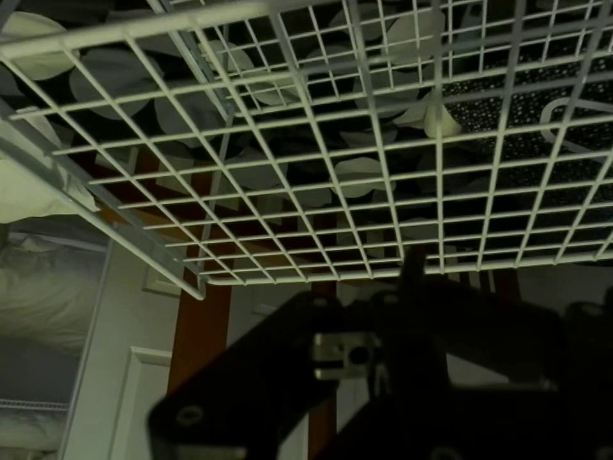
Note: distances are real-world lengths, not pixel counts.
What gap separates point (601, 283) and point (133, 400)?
1.301 metres

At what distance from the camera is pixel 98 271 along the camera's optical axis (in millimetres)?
1659

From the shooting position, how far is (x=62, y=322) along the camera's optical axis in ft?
5.557

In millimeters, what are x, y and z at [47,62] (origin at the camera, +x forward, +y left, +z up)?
(596, 320, 208)

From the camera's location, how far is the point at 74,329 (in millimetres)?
1722

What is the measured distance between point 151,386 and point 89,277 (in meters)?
0.472

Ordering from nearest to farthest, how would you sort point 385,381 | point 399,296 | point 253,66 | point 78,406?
point 385,381 → point 399,296 → point 253,66 → point 78,406

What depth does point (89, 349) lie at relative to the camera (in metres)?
1.383

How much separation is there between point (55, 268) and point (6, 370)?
455mm

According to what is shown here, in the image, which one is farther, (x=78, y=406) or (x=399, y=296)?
(x=78, y=406)

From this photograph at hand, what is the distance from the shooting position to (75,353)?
182.0cm

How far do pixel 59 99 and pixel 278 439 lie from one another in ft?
2.145

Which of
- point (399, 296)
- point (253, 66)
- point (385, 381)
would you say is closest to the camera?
point (385, 381)

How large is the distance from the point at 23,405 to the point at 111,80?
130.0 centimetres

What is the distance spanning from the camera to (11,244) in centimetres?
162.0

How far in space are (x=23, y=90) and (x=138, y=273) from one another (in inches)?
37.82

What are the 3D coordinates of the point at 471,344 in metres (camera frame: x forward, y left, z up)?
(0.131, -0.047, -0.032)

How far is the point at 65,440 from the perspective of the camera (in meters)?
1.282

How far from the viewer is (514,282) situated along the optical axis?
51.62 inches

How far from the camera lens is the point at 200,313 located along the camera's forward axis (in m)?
0.783

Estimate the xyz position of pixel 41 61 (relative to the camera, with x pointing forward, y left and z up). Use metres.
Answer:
(0.595, 0.326, 0.208)

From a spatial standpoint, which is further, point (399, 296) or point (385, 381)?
point (399, 296)

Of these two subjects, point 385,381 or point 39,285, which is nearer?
point 385,381
